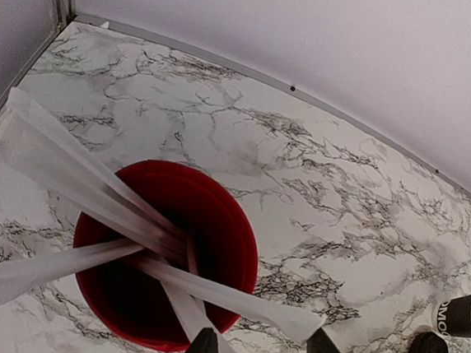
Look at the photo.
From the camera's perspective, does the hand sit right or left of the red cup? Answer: Right
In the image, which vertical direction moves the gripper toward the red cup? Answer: Up
